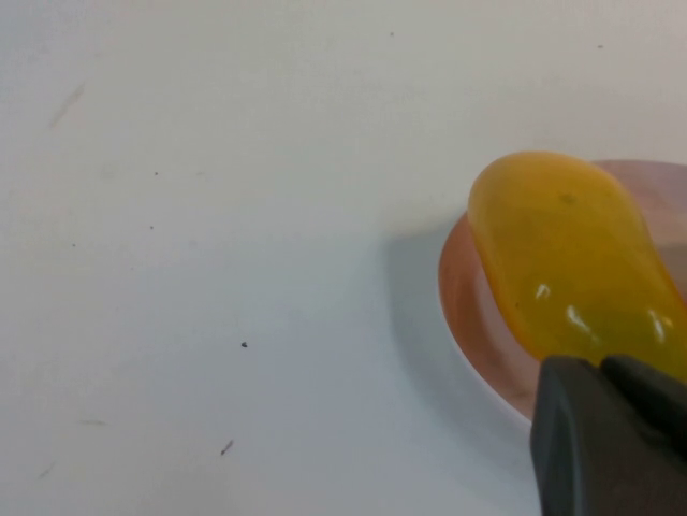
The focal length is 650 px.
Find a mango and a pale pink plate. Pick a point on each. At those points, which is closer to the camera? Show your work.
Mango: pixel (583, 287), depth ≈ 21.6 cm
Pale pink plate: pixel (495, 355), depth ≈ 26.7 cm
Compare the depths: 21.6 < 26.7
Closer to the camera: mango
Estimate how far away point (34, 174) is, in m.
0.390
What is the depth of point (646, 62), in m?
0.456
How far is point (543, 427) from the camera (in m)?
0.108
